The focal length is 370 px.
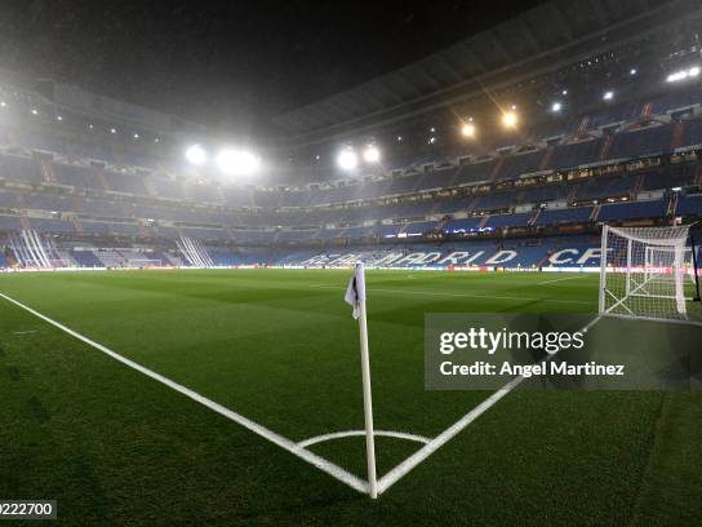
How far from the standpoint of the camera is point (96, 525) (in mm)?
2136

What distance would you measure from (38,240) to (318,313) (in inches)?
2323

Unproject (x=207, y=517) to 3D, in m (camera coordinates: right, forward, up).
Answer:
(-0.85, 2.19, -1.50)

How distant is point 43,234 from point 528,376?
66.3 meters

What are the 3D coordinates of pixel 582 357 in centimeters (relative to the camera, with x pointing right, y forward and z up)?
(358, 568, -145)

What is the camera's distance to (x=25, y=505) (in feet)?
7.70

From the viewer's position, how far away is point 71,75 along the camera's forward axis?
130 ft

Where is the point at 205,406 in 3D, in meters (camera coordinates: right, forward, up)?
(-1.55, 3.96, -1.53)

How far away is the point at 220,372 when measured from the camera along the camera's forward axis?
16.8 feet

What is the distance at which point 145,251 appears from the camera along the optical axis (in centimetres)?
6063

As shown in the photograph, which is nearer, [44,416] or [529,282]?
[44,416]

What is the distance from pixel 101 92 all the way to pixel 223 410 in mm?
58810

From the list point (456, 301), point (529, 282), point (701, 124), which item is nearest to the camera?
point (456, 301)

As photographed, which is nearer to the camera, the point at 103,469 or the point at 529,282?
the point at 103,469

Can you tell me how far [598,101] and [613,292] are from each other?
4576 cm

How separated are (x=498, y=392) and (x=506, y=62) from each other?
154 feet

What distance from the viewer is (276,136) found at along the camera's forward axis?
67609mm

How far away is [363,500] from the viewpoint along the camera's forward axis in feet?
7.57

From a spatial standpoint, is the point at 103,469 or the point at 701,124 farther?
the point at 701,124

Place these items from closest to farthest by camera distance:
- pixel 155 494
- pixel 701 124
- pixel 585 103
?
pixel 155 494
pixel 701 124
pixel 585 103

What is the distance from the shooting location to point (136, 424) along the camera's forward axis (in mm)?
3531

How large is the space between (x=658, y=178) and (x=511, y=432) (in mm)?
51438

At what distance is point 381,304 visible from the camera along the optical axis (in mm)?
12219
